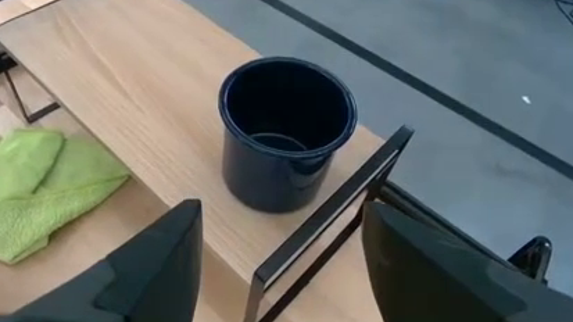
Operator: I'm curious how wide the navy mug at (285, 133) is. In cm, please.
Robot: Probably around 9.2 cm.
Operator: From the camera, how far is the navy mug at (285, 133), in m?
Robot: 0.403 m.
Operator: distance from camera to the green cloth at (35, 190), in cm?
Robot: I'd estimate 51.2 cm.
